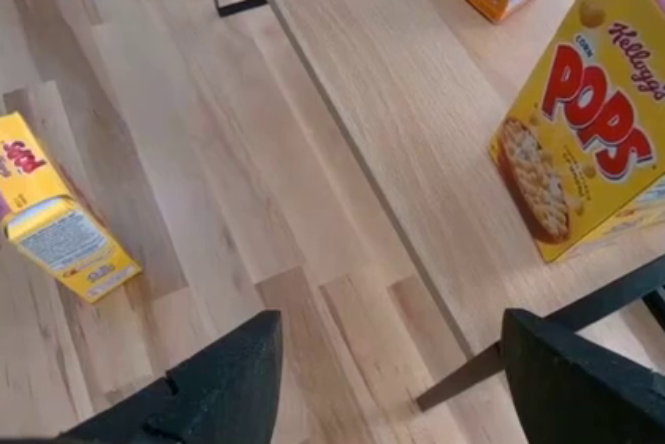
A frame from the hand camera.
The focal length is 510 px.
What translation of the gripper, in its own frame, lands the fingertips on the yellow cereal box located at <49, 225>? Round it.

Left by 17 cm, then down by 3 cm, then forward by 16 cm.

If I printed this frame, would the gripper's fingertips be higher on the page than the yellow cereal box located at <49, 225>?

No.

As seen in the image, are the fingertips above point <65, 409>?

Yes.

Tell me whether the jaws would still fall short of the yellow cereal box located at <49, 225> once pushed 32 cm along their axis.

No.

